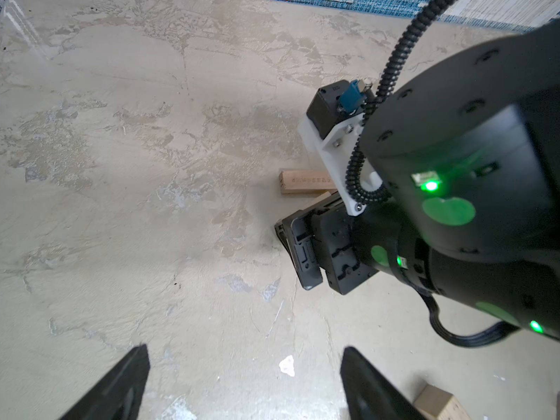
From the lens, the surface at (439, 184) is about 92 mm away.
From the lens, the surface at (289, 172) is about 305 mm away.
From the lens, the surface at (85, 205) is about 236 mm away.
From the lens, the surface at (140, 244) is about 243 mm away.
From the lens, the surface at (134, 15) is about 328 mm away.
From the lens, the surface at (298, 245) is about 200 mm away.
